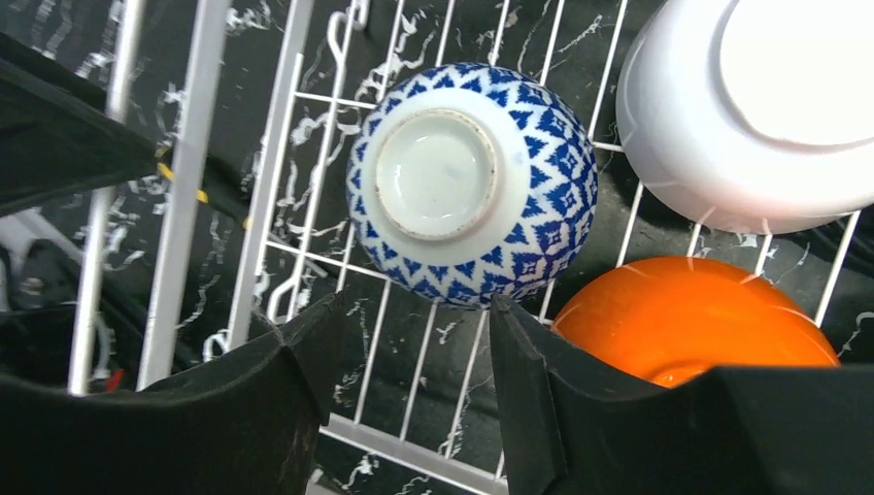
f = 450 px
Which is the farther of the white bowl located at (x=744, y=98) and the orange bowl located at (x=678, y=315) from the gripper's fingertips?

the white bowl

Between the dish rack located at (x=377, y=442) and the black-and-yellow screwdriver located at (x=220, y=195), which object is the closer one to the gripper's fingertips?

the dish rack

